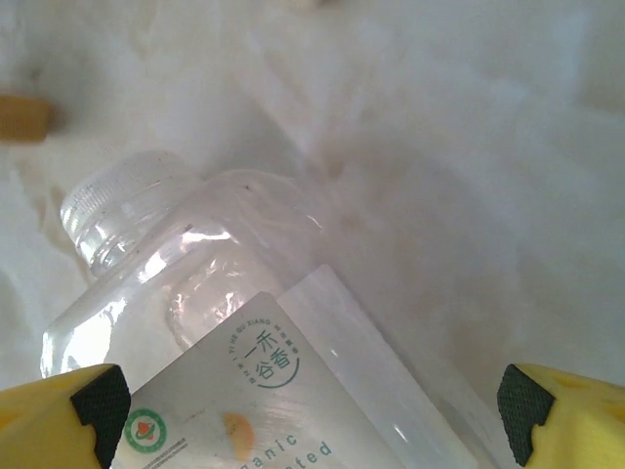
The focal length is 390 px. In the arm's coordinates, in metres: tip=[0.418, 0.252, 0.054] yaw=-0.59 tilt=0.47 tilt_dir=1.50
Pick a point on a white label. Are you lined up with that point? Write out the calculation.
White label: pixel (205, 410)
Going straight down, the gripper lands at: (343, 335)
Offset right in the picture ≈ -0.027 m
Offset up in the picture ≈ -0.008 m
Picture right, in the arm's axes = (cos(yaw), sin(yaw)) = (cos(-0.59), sin(-0.59)) = (0.831, -0.556)
Picture up, in the arm's axes = (-sin(yaw), cos(yaw)) = (0.556, 0.831)
Move = offset right * picture right + offset up * picture up = -0.027 * (0.831, -0.556) + (-0.008) * (0.556, 0.831) = (-0.027, 0.008) m
New position = tip + move = (0.418, 0.252) + (-0.027, 0.008) = (0.391, 0.260) m
Distance to move = sqrt((-0.027)^2 + 0.008^2) = 0.028 m
Lined up (within 0.02 m)? 0.028 >= 0.02, so no
